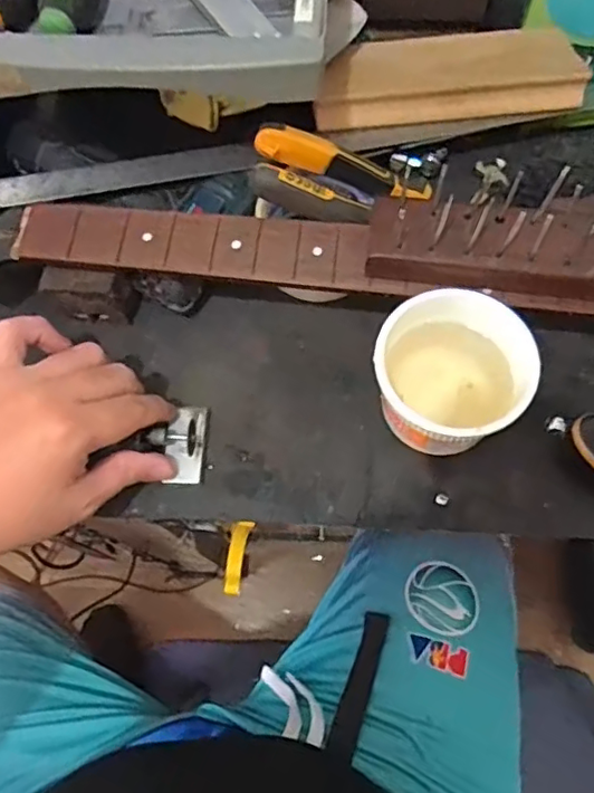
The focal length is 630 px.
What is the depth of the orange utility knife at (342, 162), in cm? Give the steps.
Edges: (255, 135), (431, 196)
True size across the view ~ 12.8 cm
Size in pixels = sqrt((431 - 255)**2 + (196 - 135)**2) = 186 px
Distance from the camera = focal length * true size / size in pixels = 630 * 12.8 / 186 = 43.4 cm
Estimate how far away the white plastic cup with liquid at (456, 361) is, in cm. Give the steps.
Edges: (373, 371), (541, 371)
True size across the view ~ 10.7 cm
Size in pixels = 541 - 373 = 168 px
Distance from the camera = focal length * true size / size in pixels = 630 * 10.7 / 168 = 40.1 cm
